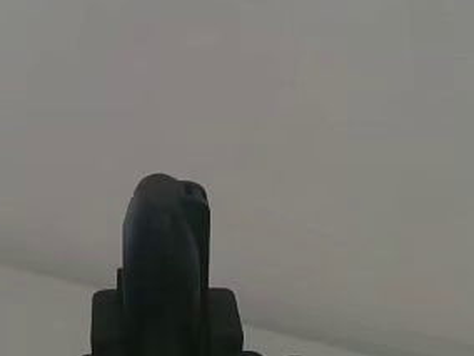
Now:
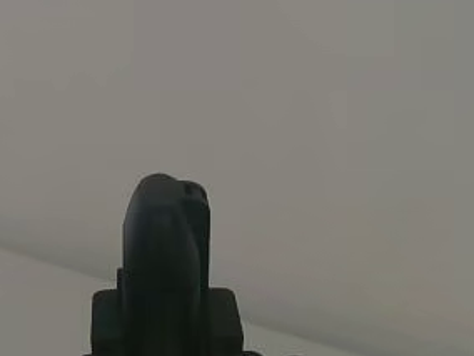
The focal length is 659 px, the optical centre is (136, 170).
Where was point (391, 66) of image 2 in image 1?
[328, 68]
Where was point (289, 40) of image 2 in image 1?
[235, 47]
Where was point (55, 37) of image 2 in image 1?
[17, 51]
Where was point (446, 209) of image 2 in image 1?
[385, 199]
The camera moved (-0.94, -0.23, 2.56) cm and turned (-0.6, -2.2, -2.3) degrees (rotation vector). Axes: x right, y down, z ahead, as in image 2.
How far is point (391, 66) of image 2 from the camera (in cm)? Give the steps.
Match in image 1: (328, 68)
Lens distortion: small
Without the rotation = (328, 68) rotated by (0.6, 2.2, 2.3) degrees = (360, 68)
Shift in x = 360 - 391 = -31 px
Pixels from centre = 360 - 136 = 224 px
Depth = (focal length · move right - pixels from centre · move ahead) / shift = (659 · (-0.94) - 224 · 2.56) / (-31) = (-619.46 - 573.44) / (-31) = -1192.9 / (-31) = 38.5 cm
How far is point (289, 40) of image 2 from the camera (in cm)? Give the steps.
Match in image 1: (235, 47)
Lens distortion: small
Without the rotation = (235, 47) rotated by (0.6, 2.2, 2.3) degrees = (266, 44)
Shift in x = 266 - 289 = -23 px
Pixels from centre = 266 - 136 = 130 px
Depth = (focal length · move right - pixels from centre · move ahead) / shift = (659 · (-0.94) - 130 · 2.56) / (-23) = (-619.46 - 332.8) / (-23) = -952.26 / (-23) = 41.4 cm
